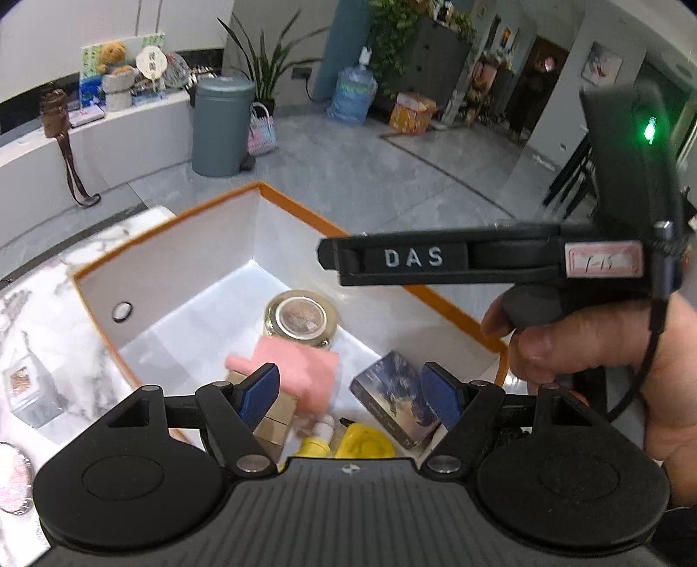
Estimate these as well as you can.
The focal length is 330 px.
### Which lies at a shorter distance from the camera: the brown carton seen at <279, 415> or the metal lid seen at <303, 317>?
brown carton

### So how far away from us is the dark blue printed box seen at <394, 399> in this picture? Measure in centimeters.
29.0

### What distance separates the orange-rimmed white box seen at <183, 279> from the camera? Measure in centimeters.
29.8

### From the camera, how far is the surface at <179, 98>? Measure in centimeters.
104.2

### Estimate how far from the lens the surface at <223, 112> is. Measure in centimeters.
102.3

